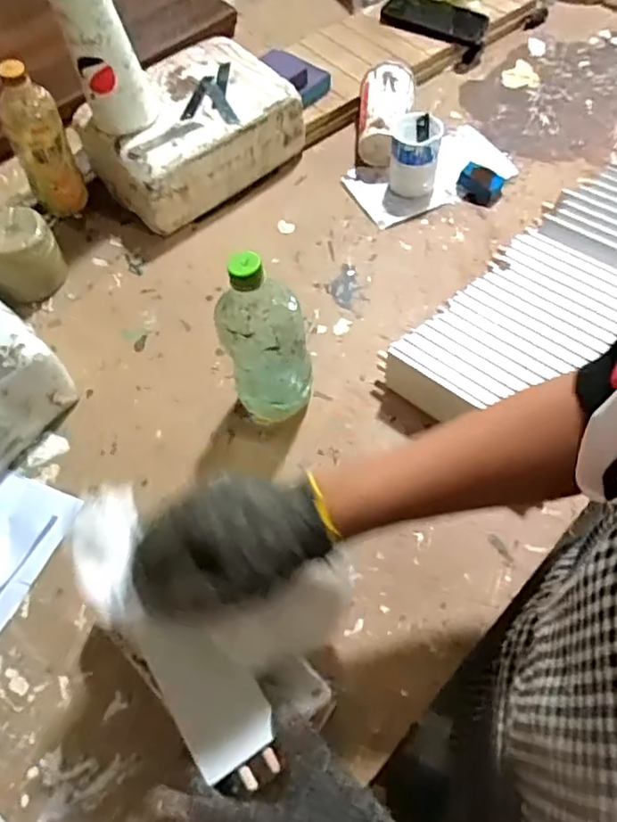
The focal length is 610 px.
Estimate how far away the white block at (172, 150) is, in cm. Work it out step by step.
Edges: (104, 184), (287, 80)
Real size ≈ 29.9 cm
Apparent size = √((287 - 104)² + (184 - 80)²) = 210 px
Distance from the camera = focal length · real size / apparent size = 610 · 29.9 / 210 = 86.9 cm
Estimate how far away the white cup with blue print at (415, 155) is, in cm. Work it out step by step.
Edges: (422, 112), (405, 198)
Real size ≈ 12.1 cm
Apparent size = √((422 - 405)² + (198 - 112)²) = 88 px
Distance from the camera = focal length · real size / apparent size = 610 · 12.1 / 88 = 83.9 cm
